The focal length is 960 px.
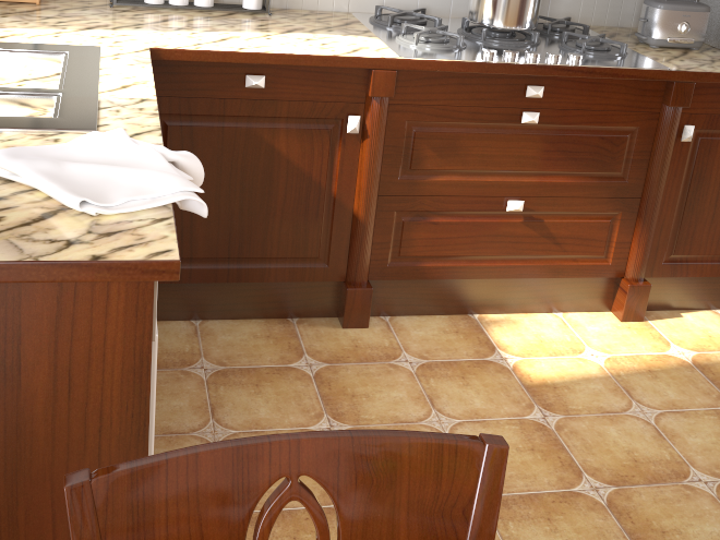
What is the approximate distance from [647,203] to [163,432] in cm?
158

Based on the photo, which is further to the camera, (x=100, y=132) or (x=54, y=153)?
(x=100, y=132)

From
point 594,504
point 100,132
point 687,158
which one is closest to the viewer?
point 100,132

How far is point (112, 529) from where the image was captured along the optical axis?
71 centimetres

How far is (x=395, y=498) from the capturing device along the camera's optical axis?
31.0 inches

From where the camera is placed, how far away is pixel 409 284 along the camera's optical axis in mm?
2914

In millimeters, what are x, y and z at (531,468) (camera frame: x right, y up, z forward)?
(404, -464, 2349)

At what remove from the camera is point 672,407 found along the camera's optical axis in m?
2.66

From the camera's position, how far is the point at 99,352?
134 cm

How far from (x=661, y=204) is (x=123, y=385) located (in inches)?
81.3

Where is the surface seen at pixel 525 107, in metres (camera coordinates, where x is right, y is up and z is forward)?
(0.47, 0.46, 2.72)

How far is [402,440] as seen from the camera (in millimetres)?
780

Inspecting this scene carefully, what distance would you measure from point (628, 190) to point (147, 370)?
195cm

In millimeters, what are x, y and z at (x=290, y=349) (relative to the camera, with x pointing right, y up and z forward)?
(-193, -219, 2711)

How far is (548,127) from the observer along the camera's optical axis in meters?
2.77

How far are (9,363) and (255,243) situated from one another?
142 centimetres

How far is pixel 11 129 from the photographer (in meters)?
1.69

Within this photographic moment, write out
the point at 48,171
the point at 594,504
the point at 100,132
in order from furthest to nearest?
the point at 594,504, the point at 100,132, the point at 48,171

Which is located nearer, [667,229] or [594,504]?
[594,504]

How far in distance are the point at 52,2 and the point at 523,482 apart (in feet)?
6.04

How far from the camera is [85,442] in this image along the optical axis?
1400 millimetres

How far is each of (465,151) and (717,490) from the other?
1076 millimetres

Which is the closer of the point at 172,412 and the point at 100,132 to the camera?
the point at 100,132
